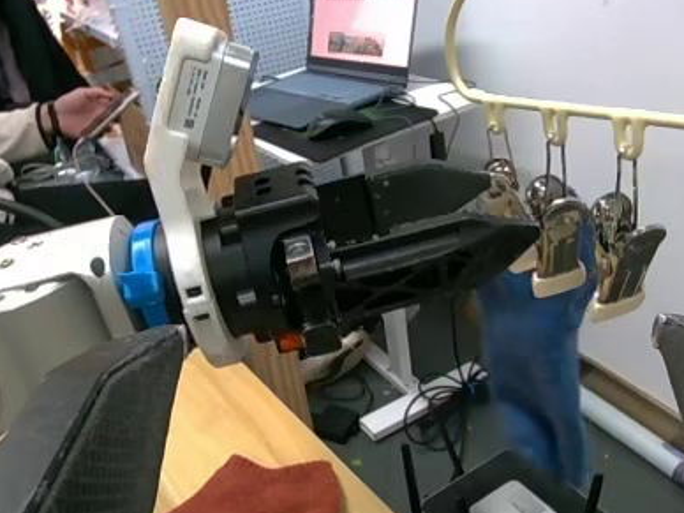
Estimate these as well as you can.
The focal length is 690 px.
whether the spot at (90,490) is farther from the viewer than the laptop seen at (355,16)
No.

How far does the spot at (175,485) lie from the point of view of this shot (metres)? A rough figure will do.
0.45 metres.

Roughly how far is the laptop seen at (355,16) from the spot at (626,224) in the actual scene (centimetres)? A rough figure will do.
126 centimetres.

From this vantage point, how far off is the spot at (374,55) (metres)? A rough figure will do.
1.35 metres.

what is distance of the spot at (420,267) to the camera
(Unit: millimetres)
229 millimetres.

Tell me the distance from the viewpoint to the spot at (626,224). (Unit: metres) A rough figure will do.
0.24 metres.

